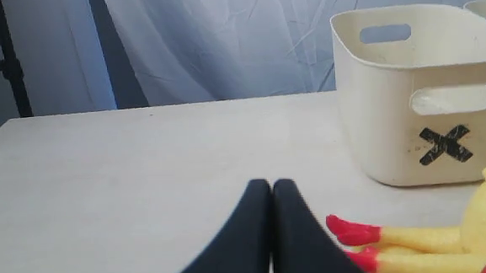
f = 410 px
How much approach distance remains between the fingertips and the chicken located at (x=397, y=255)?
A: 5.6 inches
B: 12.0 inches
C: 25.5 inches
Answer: A
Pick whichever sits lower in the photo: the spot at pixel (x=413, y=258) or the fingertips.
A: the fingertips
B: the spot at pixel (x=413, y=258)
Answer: B
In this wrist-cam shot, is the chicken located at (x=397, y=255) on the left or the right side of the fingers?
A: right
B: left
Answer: A
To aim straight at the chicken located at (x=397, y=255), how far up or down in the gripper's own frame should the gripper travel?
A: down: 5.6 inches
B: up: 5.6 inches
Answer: A
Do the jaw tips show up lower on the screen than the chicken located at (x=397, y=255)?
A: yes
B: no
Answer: B
